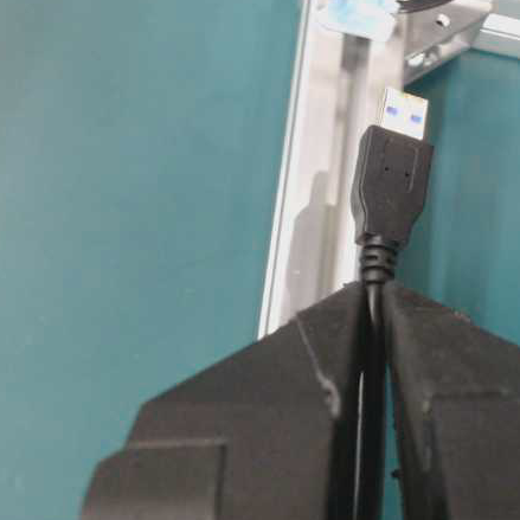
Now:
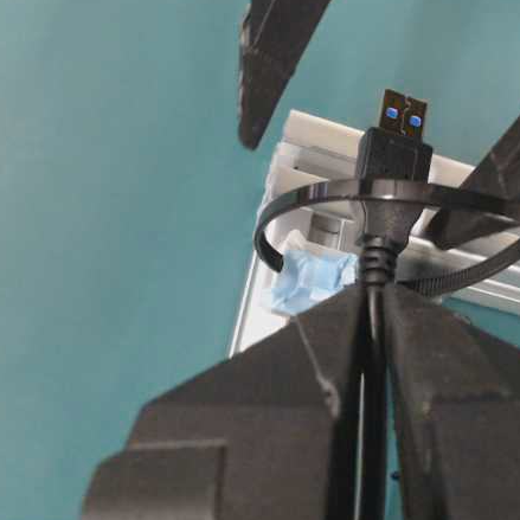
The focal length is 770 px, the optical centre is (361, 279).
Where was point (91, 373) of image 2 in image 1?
[180, 110]
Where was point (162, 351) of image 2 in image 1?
[235, 93]
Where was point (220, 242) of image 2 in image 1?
[272, 10]
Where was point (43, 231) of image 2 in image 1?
[124, 5]
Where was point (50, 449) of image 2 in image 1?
[155, 166]
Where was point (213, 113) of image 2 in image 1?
out of view
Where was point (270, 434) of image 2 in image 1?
on the gripper
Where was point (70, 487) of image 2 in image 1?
[175, 194]
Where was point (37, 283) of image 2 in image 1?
[126, 44]
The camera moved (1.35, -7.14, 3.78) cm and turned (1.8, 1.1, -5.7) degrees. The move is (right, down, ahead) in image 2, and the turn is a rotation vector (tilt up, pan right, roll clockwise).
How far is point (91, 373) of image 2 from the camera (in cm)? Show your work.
In image 1: (180, 110)
Lens distortion: small
Corrected for the turn = (180, 110) rotated by (-1.8, -1.1, 5.7) degrees = (182, 117)
Parallax in y = 117 − 373 = -256 px
Pixels from centre = 117 − 279 = -162 px
Depth = (focal length × move down − pixels from centre × move ahead) ÷ parallax = (770 × (-7.14) − (-162) × 3.78) ÷ (-256) = (-5497.8 − (-612.36)) ÷ (-256) = -4885.44 ÷ (-256) = 19.1 cm
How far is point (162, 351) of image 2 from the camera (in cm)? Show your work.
In image 1: (235, 93)
Lens distortion: small
Corrected for the turn = (235, 93) rotated by (-1.8, -1.1, 5.7) degrees = (239, 106)
Parallax in y = 106 − 351 = -245 px
Pixels from centre = 106 − 279 = -173 px
Depth = (focal length × move down − pixels from centre × move ahead) ÷ parallax = (770 × (-7.14) − (-173) × 3.78) ÷ (-245) = (-5497.8 − (-653.94)) ÷ (-245) = -4843.86 ÷ (-245) = 19.8 cm
